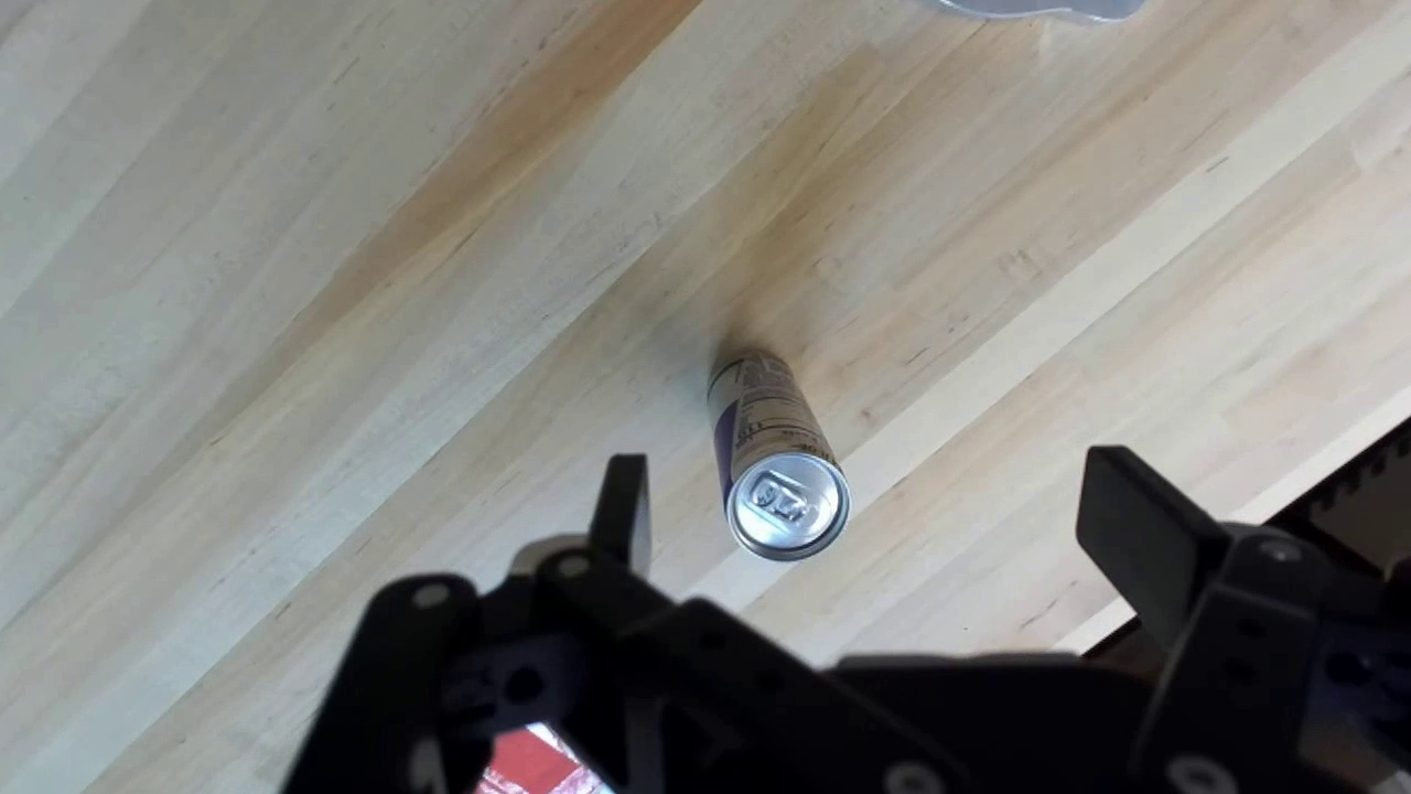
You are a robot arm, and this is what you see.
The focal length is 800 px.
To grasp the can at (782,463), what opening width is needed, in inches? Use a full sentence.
The real-world width of the can at (782,463) is close to 1.9 in.
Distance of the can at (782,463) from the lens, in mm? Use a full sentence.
From the lens, the can at (782,463) is about 326 mm away.
